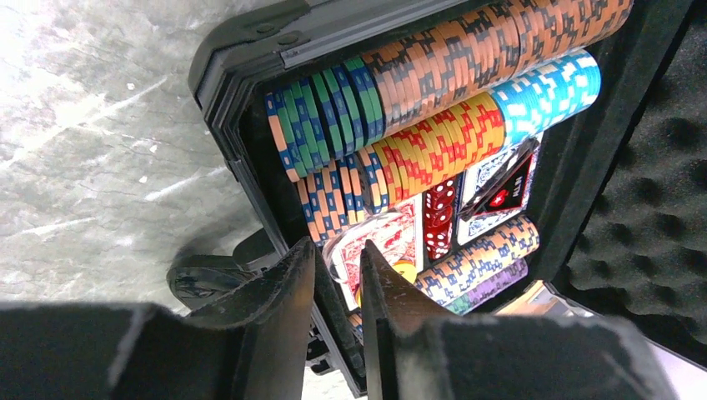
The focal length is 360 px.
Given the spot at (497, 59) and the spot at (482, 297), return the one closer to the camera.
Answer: spot at (497, 59)
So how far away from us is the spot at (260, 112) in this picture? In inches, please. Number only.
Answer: 4.8
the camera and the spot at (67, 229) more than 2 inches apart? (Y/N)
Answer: Y
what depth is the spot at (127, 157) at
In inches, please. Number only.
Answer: 5.8
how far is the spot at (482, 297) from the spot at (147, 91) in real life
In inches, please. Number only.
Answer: 12.0
